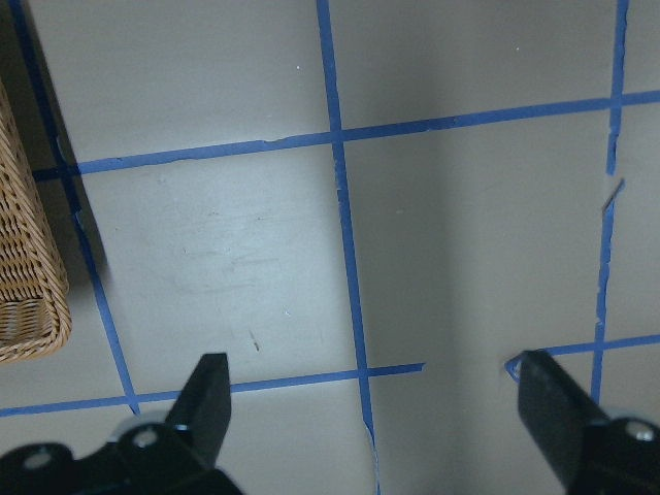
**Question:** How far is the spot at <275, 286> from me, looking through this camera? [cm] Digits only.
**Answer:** 45.5

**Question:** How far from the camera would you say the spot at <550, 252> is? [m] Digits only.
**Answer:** 0.450

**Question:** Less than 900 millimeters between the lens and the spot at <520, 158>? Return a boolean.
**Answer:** true

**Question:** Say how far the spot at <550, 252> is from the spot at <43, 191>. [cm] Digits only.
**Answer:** 45.8

